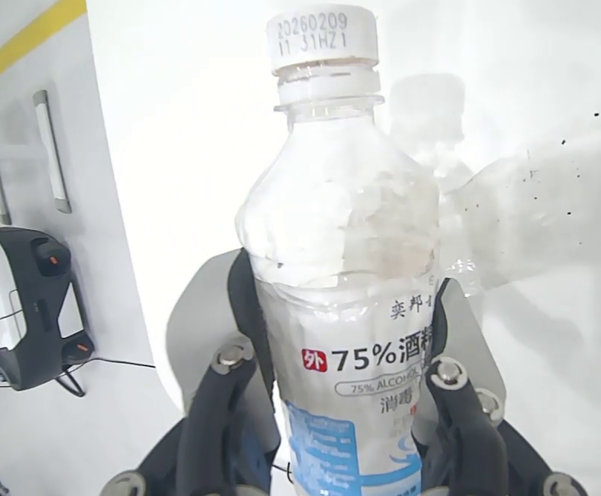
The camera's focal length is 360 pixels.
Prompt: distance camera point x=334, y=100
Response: 96mm

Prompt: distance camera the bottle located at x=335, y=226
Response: 89mm

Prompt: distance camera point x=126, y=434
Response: 1730mm

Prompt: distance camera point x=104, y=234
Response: 1478mm

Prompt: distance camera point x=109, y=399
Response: 1750mm

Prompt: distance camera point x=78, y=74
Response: 1373mm

